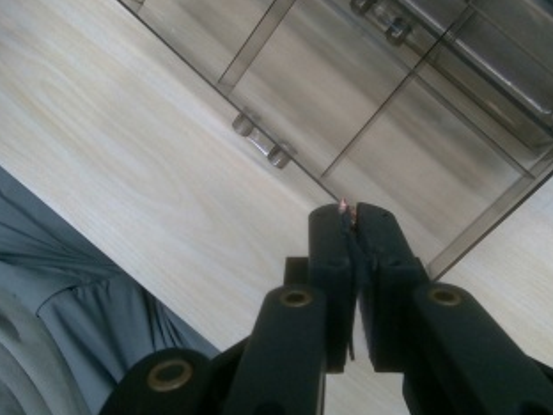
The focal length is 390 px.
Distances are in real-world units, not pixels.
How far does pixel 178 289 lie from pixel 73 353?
0.357 feet

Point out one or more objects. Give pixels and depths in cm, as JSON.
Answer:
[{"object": "drawer fronts", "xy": [399, 110], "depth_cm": 21.5}]

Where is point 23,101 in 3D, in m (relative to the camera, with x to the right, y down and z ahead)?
(-0.170, -0.072, 0.278)

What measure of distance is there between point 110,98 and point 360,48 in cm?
16.3

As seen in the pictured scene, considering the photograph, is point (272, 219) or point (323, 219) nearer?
point (323, 219)

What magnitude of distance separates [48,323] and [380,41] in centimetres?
29.8

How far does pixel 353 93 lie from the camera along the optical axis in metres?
0.221

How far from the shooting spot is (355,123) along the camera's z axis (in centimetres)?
22.2

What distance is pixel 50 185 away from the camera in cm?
27.7

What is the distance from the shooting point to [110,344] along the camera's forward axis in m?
0.311

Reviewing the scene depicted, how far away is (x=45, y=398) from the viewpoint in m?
0.289

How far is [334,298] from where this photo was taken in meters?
0.078

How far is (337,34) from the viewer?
0.221 meters

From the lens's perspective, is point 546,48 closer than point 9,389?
Yes

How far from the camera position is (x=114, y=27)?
25.8cm

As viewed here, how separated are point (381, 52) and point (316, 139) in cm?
6.2

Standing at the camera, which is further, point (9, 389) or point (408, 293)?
point (9, 389)

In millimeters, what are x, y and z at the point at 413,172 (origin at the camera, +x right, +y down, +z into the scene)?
(79, -20, 216)
